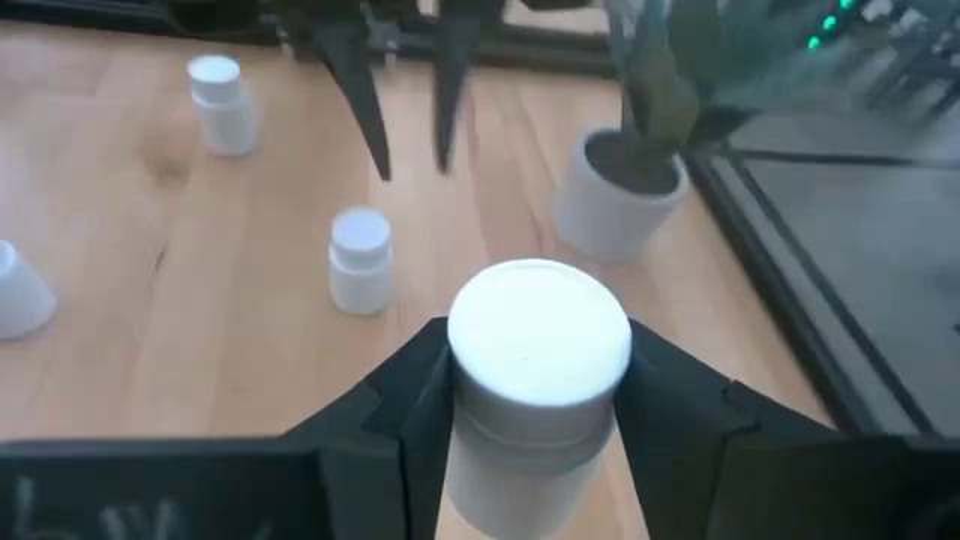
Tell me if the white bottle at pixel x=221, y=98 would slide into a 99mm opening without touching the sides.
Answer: yep
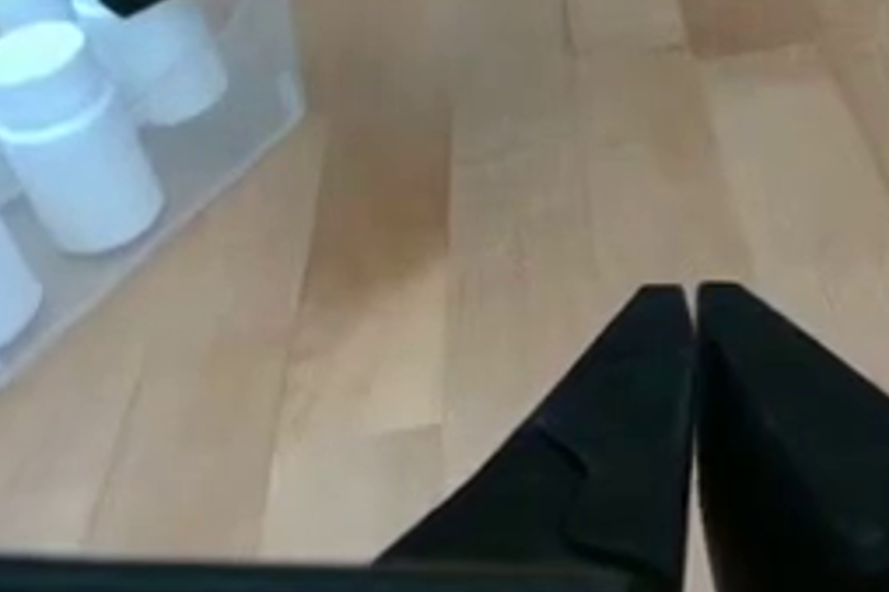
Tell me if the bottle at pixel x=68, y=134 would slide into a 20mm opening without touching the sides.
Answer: nope
